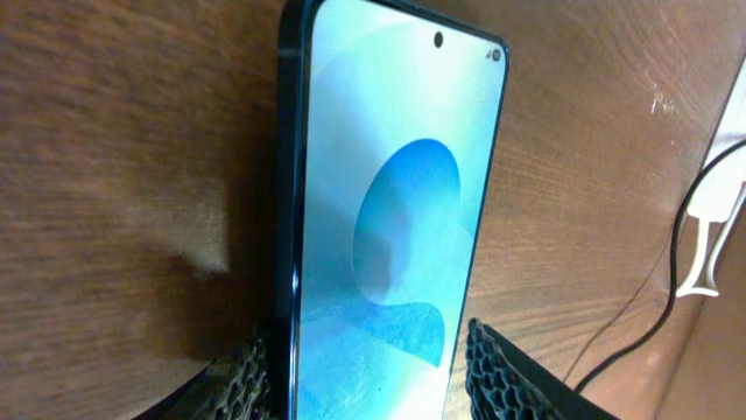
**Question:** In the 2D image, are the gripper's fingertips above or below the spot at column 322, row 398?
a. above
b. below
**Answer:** a. above

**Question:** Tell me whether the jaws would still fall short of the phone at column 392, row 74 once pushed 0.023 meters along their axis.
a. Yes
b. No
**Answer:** b. No

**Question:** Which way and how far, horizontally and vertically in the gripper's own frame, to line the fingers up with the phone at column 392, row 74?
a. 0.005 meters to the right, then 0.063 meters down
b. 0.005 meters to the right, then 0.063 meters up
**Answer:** b. 0.005 meters to the right, then 0.063 meters up

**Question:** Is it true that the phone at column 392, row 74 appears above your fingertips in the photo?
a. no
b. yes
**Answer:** b. yes

